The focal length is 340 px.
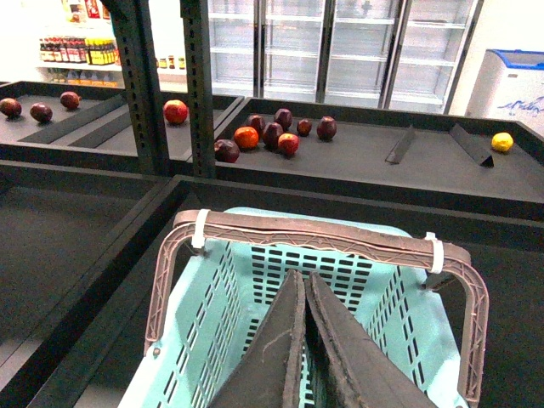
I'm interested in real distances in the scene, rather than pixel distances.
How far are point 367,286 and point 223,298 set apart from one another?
0.702 ft

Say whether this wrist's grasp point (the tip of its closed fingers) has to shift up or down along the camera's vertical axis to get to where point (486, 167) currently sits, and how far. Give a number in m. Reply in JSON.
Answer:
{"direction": "up", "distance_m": 0.165}

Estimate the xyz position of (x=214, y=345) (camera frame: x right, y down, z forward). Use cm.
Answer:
(-7.4, 17.9, 44.1)

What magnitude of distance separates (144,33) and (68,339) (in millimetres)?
627

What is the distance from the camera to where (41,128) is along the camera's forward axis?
4.232ft

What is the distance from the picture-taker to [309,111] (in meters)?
1.538

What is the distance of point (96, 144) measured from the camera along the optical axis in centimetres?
122.7

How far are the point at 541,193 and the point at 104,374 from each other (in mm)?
1215

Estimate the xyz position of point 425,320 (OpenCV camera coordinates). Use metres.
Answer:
(0.163, 0.119, 0.357)

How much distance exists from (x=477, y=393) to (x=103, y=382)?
1.508ft

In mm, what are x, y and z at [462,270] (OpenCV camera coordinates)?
(154, 51, 272)

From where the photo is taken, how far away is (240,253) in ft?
1.713

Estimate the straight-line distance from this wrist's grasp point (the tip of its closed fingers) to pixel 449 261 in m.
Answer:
0.220

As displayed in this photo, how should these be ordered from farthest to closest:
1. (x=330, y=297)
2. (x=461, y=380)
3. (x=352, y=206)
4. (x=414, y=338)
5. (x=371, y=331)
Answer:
1. (x=352, y=206)
2. (x=371, y=331)
3. (x=414, y=338)
4. (x=461, y=380)
5. (x=330, y=297)

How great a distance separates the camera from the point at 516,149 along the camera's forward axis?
132.5 centimetres

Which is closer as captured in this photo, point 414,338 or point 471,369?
point 471,369

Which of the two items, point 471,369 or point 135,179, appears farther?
point 135,179

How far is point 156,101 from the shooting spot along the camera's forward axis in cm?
83.2

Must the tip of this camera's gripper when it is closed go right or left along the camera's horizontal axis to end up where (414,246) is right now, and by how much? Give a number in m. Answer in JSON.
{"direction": "right", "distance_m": 0.109}

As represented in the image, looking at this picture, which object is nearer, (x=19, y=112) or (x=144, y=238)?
(x=144, y=238)

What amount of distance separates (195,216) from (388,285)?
1.035 ft

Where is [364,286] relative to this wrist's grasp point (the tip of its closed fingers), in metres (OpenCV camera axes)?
(0.132, 0.098, 0.413)

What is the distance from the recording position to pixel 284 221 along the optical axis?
0.292 m

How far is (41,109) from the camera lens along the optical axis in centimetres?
134.5

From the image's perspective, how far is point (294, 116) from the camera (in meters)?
1.562

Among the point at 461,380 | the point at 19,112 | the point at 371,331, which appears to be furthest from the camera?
the point at 19,112

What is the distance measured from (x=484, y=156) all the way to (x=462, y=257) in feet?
3.619
